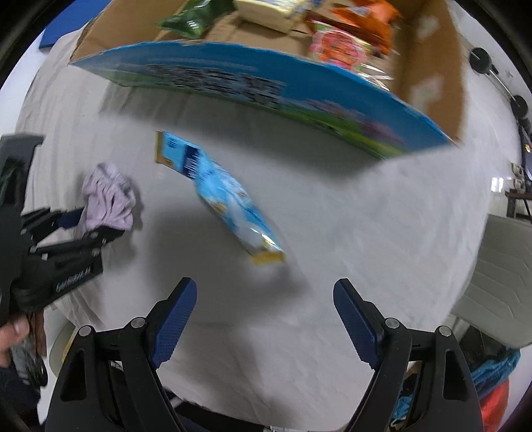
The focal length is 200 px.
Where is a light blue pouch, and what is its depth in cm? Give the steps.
Location: (216, 188)
Edges: (210, 206), (236, 181)
Apparent span = √((236 - 210)² + (206 - 181)²) = 36 px
Real span ≈ 3.0 cm
Distance from the camera = focal length · real span / apparent span = 200 · 3.0 / 36 = 16.7 cm
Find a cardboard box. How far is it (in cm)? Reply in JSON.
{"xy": [244, 62], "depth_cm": 8.4}
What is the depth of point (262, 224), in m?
0.166
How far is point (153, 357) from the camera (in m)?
0.053
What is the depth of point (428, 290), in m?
0.180
